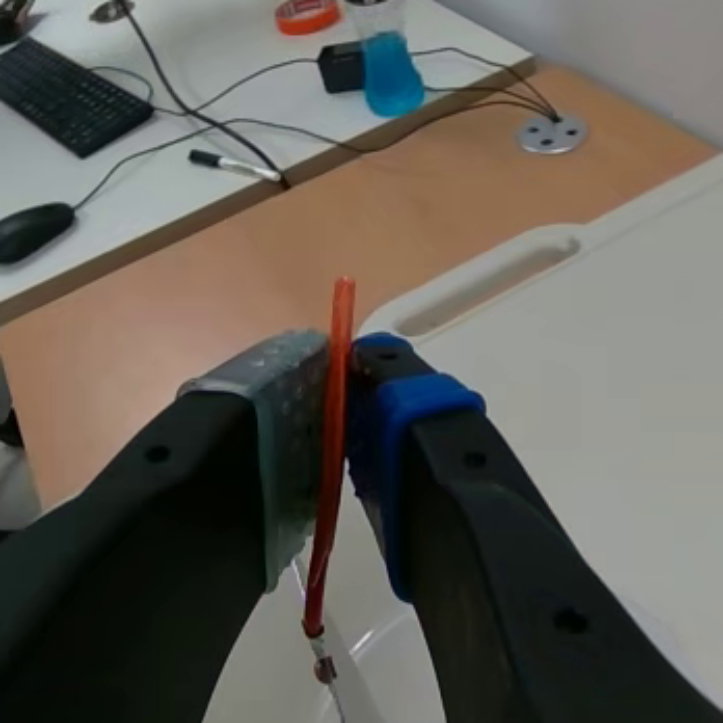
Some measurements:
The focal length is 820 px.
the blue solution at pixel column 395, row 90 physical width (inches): 2.3
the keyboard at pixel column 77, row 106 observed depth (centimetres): 106.4
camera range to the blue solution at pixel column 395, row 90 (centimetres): 92.9
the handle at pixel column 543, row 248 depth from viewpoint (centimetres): 42.3
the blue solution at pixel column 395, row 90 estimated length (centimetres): 8.8
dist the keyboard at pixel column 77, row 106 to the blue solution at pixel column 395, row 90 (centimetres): 44.4
